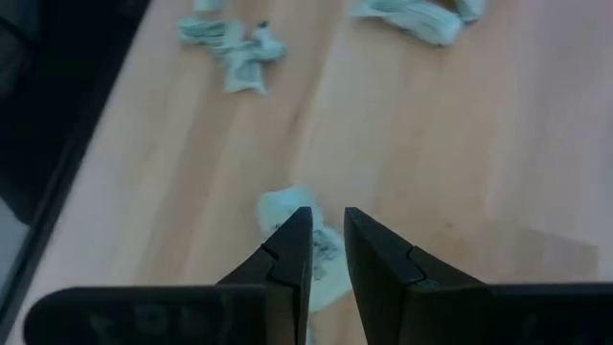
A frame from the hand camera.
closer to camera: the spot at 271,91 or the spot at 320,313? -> the spot at 320,313
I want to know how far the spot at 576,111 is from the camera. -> roughly 13.6 centimeters
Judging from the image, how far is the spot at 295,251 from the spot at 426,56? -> roughly 13.3 centimeters
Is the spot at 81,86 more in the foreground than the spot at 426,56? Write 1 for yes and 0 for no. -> 0
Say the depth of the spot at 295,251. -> roughly 7.3 centimeters
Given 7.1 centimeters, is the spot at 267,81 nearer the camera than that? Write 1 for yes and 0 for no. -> 0
